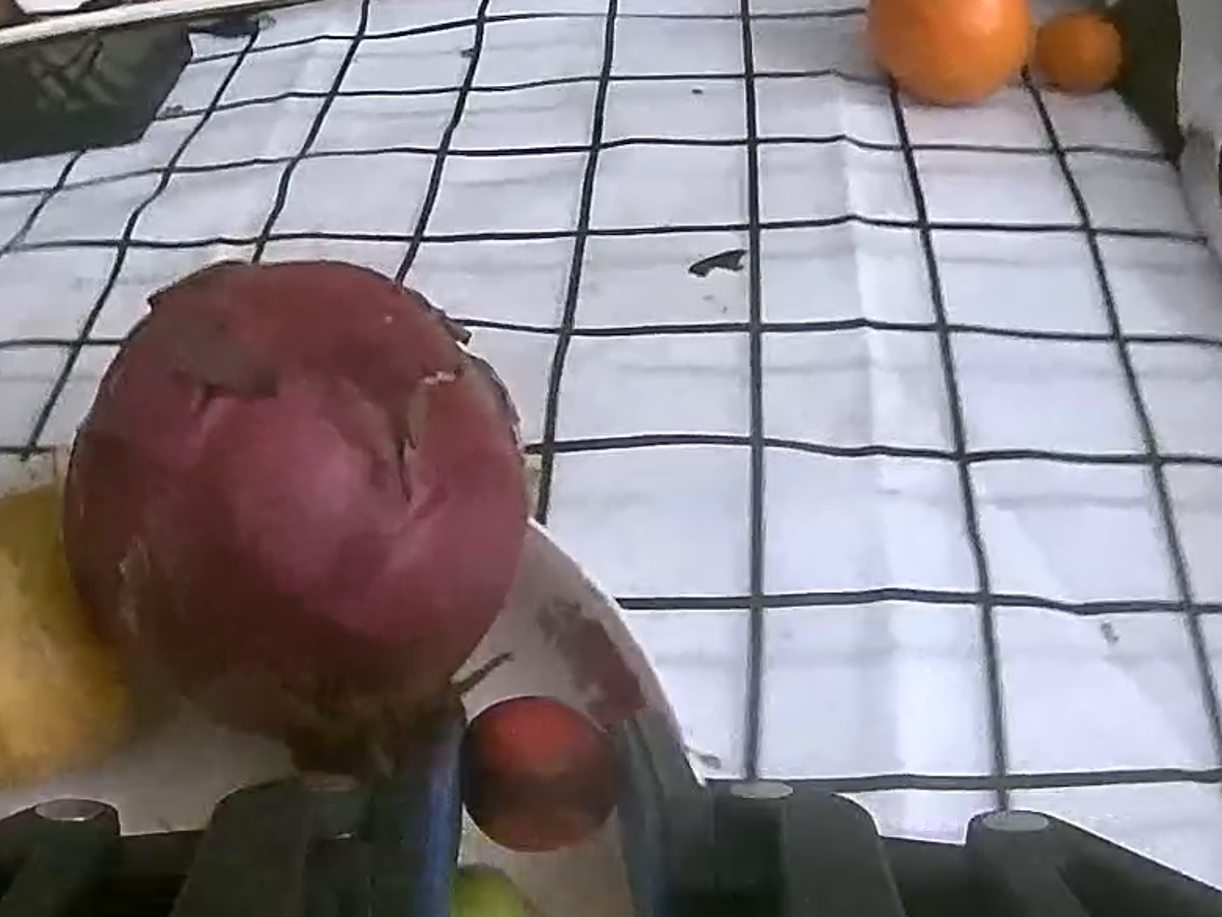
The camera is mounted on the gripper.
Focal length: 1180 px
For the yellow fruit near (0, 641) to reach the tiny orange near (1075, 49), which depth direction relative to the camera is needed: farther or closer?
farther
Horizontally, relative to the white flowered plate near (610, 627), is the flat black case near (14, 101) left or right in the picture?
left
Toward the white flowered plate near (610, 627): must the tiny orange near (1075, 49) shift left or right in the frame?
left
If the robot picked up the big purple fruit near (295, 507), which way would it have to carry it in the image to reach the small red fruit near (541, 770), down or up?
down
Direction check: does moving the white flowered plate near (610, 627) to the big purple fruit near (295, 507) mean going left or right in the image?
left
